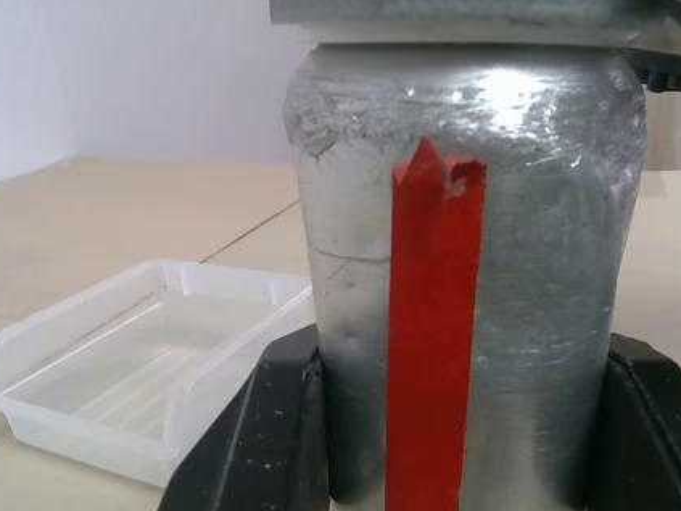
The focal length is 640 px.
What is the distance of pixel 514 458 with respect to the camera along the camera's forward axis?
73 mm

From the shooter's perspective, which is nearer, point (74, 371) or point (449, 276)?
point (449, 276)

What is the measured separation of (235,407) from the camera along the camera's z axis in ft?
0.25

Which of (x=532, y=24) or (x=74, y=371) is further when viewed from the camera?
(x=74, y=371)

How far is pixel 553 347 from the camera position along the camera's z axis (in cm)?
6.9

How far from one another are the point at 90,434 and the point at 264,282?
0.10 m

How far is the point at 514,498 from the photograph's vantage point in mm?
75

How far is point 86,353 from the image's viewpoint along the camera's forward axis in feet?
0.99

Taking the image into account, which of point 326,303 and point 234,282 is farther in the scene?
point 234,282

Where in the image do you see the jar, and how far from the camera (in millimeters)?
[462, 321], 66 millimeters

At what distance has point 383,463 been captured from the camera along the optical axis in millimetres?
78

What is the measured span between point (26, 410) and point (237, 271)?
0.352 ft

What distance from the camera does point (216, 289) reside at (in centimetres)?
32.1

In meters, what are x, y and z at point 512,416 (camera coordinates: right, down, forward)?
(0.020, 0.019, 0.071)

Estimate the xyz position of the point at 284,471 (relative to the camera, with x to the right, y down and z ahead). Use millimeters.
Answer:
(-6, 22, 64)

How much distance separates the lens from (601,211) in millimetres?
66

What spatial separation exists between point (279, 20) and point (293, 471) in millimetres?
48
